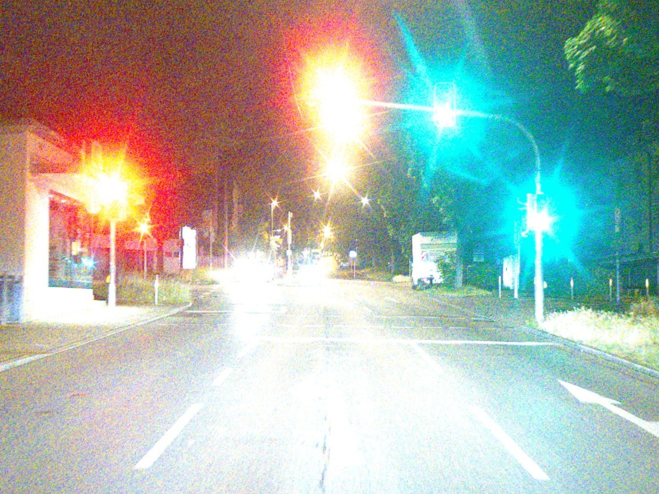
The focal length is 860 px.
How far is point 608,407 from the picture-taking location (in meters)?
9.26

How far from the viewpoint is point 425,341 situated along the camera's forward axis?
1686cm

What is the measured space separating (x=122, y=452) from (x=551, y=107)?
3546 cm

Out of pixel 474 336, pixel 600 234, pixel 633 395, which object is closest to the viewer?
pixel 633 395

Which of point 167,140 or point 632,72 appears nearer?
point 632,72

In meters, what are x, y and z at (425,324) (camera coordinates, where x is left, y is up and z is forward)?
(-2.40, -1.85, 21.53)

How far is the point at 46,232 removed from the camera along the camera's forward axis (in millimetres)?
20341

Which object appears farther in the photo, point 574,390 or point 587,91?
point 587,91

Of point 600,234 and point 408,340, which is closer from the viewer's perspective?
point 408,340

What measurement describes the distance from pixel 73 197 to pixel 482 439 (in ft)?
56.3

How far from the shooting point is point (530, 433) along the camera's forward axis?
782 cm

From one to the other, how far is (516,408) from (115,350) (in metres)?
7.95

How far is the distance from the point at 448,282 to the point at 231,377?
3205 centimetres

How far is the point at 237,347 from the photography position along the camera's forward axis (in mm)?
15062

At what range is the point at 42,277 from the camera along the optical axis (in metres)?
20.0

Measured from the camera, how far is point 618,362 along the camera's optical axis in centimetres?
1367

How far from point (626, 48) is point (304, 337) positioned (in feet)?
27.3

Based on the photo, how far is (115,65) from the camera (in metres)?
27.2

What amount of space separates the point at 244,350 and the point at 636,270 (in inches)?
1691

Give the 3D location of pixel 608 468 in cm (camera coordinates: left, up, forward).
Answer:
(-212, -160, 648)

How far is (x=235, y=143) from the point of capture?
110ft

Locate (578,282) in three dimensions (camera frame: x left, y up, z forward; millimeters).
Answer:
(-11751, -1610, 40477)

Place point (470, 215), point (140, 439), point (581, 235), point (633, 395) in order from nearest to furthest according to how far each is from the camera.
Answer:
1. point (140, 439)
2. point (633, 395)
3. point (470, 215)
4. point (581, 235)
